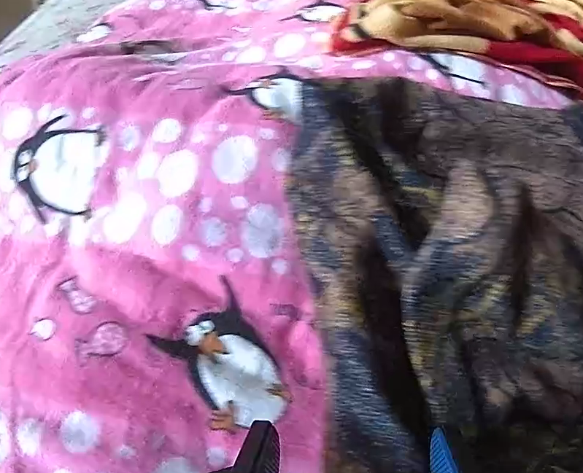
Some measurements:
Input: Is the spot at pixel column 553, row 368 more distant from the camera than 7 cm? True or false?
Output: True
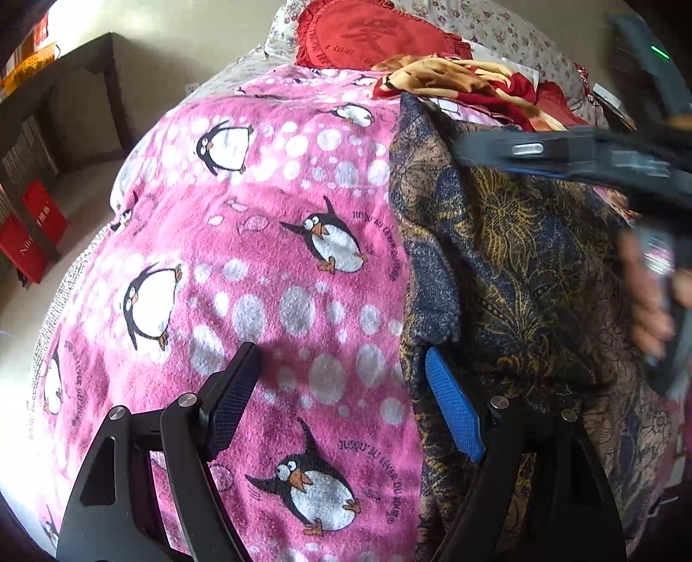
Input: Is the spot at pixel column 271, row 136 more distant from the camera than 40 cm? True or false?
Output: False
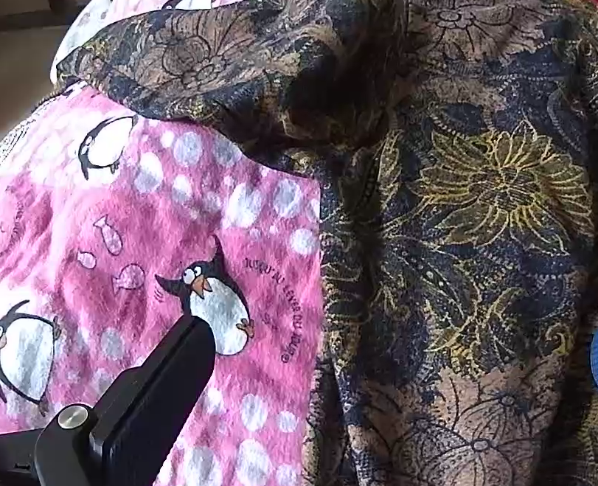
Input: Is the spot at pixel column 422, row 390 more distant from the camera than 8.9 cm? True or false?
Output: True
